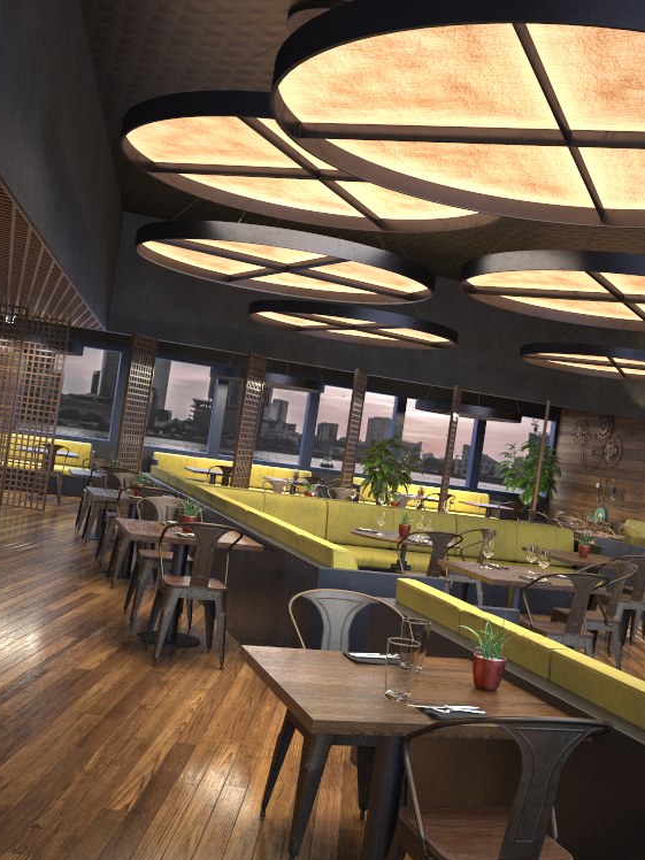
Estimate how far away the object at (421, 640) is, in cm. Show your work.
Opposite edges: (423, 618), (416, 673)
Real size ≈ 19.4 cm
Size in the image = √((423 − 416)² + (673 − 618)²) = 55 px
Focal length ≈ 1020 px
Distance = focal length × real size ÷ size in the image = 1020 × 19.4 ÷ 55 = 359.8 cm
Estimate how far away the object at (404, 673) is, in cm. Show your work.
Opposite edges: (404, 637), (396, 700)
Real size ≈ 19.5 cm
Size in the image = √((404 − 396)² + (700 − 637)²) = 64 px
Distance = focal length × real size ÷ size in the image = 1020 × 19.5 ÷ 64 = 310.8 cm
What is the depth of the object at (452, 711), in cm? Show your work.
Opposite edges: (420, 712), (485, 713)
Real size ≈ 19.5 cm
Size in the image = √((485 − 420)² + (713 − 712)²) = 65 px
Distance = focal length × real size ÷ size in the image = 1020 × 19.5 ÷ 65 = 306.0 cm
